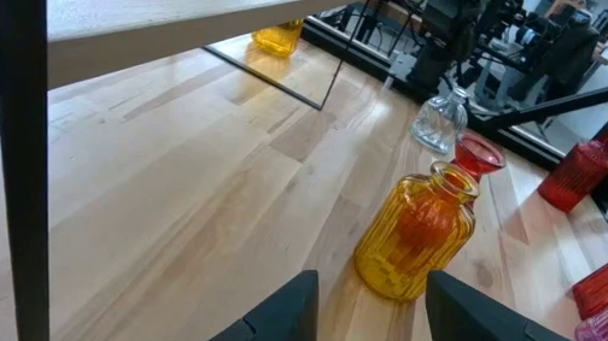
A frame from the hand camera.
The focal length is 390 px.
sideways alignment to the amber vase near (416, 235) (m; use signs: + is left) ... -0.037
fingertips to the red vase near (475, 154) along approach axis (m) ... 0.189
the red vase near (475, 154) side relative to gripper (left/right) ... right
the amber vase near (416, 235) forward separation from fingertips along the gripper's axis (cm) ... 13.7
